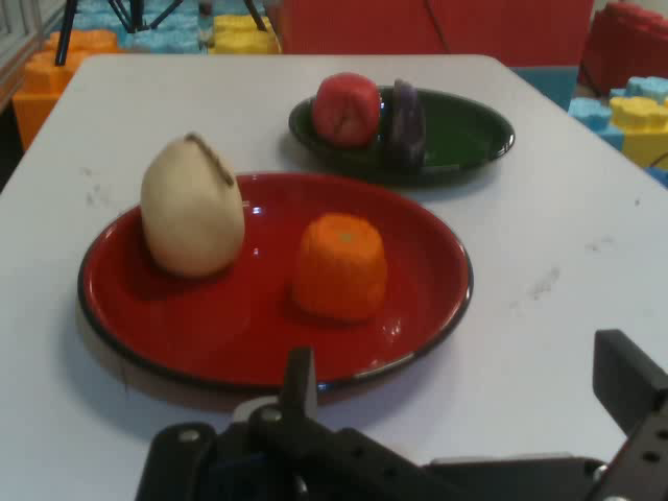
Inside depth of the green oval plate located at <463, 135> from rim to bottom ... 31 mm
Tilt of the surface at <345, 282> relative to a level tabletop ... 81°
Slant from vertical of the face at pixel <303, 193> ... 37°
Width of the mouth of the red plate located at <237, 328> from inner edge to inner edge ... 230 mm
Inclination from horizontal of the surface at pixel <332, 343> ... 1°
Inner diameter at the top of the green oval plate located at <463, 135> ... 205 mm
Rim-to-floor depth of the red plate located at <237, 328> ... 34 mm
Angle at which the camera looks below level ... 32°
